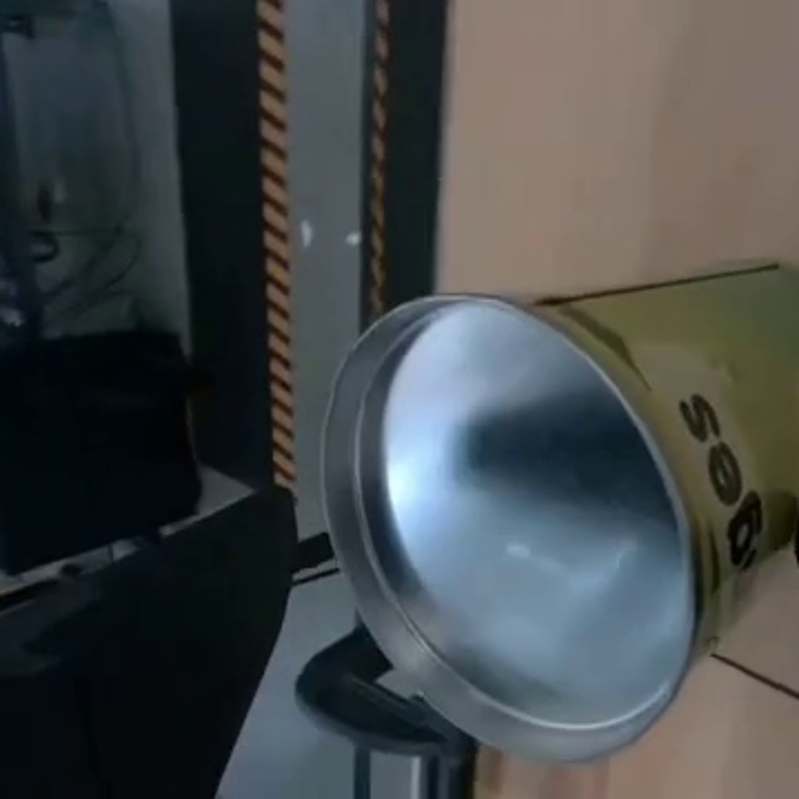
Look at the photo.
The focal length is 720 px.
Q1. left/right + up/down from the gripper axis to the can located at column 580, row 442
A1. 0.1 centimetres right; 1.5 centimetres up

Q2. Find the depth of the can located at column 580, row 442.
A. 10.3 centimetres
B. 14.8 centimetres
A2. A. 10.3 centimetres

